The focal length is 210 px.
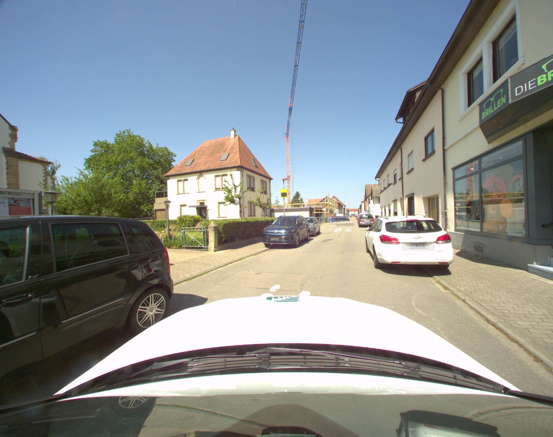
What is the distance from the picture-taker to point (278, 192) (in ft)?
59.2

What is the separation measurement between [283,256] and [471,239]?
661 cm

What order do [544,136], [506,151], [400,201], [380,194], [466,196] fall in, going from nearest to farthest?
[544,136]
[506,151]
[466,196]
[400,201]
[380,194]

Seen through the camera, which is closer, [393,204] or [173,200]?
[393,204]

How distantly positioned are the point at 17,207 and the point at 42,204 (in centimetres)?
36

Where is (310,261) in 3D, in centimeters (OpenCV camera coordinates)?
(105, 151, 710)

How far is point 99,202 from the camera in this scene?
13.1m

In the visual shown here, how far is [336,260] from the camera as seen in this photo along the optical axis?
7.20 m

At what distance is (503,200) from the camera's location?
6.04 m

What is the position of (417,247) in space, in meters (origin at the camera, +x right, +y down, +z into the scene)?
(3.38, 0.73, 5.11)

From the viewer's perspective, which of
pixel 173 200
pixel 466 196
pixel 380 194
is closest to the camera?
pixel 466 196

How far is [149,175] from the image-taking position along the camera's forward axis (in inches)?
1575

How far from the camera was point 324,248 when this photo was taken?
9.83m

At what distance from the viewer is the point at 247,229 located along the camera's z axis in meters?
11.8

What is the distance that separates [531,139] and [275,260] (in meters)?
7.37

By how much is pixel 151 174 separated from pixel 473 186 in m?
45.8

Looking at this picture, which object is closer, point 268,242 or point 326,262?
point 326,262

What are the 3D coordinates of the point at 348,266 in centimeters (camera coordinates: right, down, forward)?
(208, 149, 634)

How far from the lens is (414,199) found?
44.8 ft

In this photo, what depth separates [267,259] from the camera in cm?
784

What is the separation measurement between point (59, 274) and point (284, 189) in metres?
16.5

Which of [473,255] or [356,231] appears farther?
[356,231]

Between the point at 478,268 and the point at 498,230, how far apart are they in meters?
2.17
